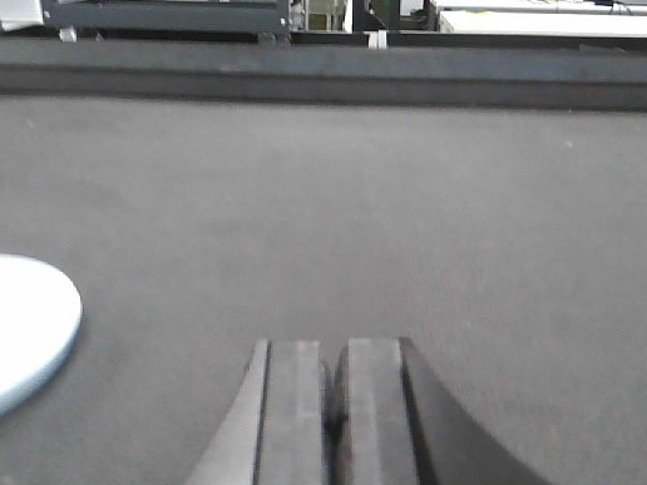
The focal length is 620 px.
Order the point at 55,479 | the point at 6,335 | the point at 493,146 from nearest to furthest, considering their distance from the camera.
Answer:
1. the point at 55,479
2. the point at 6,335
3. the point at 493,146

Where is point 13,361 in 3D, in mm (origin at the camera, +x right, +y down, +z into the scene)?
(-181, 69, 368)

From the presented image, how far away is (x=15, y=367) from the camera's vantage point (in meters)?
0.361

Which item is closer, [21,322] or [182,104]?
[21,322]

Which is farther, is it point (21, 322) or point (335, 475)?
point (21, 322)

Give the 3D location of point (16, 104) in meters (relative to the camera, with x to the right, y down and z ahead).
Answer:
(-0.453, -0.205, 0.914)

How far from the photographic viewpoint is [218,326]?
42.6cm

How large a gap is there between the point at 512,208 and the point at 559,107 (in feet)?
1.347

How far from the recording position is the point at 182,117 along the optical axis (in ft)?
2.866

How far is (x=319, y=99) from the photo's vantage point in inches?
37.16

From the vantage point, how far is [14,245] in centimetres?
52.1

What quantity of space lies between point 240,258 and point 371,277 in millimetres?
111

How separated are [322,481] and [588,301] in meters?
0.427

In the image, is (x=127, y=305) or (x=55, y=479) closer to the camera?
(x=55, y=479)

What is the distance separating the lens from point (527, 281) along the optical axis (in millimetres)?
485

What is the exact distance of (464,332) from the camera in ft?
1.384

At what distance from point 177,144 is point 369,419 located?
717 millimetres

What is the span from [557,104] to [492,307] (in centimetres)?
59.7

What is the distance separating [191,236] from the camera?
1.797ft

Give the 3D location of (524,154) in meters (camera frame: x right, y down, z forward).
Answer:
(0.246, -0.108, 0.750)

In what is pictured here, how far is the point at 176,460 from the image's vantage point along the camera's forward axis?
1.042ft

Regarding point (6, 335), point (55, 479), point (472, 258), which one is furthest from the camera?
point (472, 258)

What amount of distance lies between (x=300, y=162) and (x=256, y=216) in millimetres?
154
